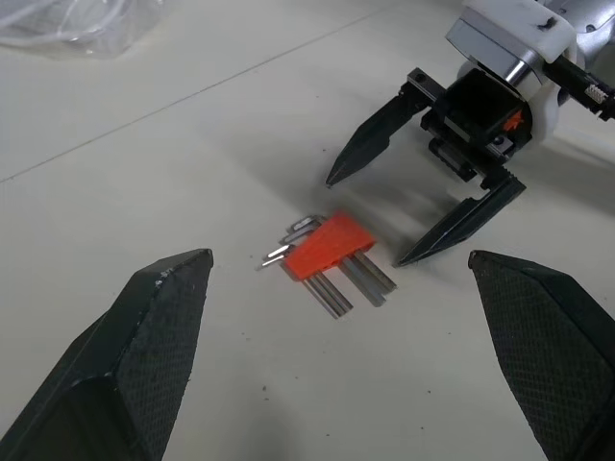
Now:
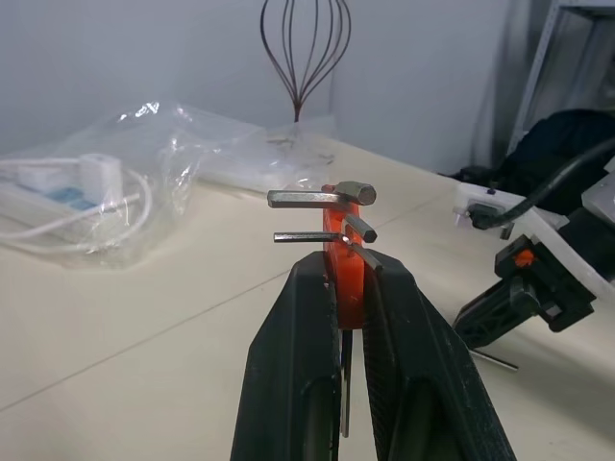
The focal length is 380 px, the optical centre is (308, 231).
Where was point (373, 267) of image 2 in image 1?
on the gripper
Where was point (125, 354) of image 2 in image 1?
[131, 130]
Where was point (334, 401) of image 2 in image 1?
on the gripper
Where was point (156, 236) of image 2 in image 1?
[140, 25]
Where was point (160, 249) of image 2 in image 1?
[147, 38]
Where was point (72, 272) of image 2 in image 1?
[59, 63]
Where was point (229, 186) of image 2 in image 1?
out of view
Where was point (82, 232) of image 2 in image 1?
[57, 20]
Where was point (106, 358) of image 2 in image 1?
[113, 134]
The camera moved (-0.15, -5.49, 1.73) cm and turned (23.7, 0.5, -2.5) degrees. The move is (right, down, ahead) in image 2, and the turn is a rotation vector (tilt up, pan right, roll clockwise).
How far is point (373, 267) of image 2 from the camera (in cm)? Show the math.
Same point in image 1: it moves with the camera, so can't triangulate
Depth ≈ 7.9 cm
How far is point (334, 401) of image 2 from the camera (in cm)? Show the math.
Same point in image 1: it moves with the camera, so can't triangulate
Depth ≈ 5.9 cm
